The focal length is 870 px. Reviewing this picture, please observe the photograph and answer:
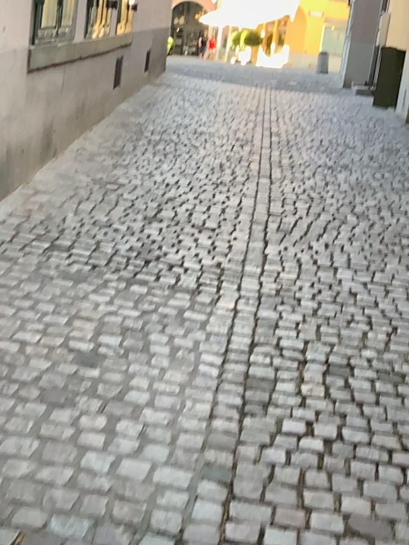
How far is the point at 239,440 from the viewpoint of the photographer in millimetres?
2687

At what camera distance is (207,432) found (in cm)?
271

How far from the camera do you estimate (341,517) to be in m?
2.34

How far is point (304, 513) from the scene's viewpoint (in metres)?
2.35

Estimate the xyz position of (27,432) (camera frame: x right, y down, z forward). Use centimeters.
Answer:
(-51, 45, 256)

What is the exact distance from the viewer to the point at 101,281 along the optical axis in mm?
3908

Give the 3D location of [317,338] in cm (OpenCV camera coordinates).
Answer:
(46, 26, 355)

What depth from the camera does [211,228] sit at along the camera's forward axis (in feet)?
16.2

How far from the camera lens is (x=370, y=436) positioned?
9.15 feet

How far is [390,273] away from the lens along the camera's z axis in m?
4.49

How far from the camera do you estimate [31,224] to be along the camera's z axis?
14.9 ft
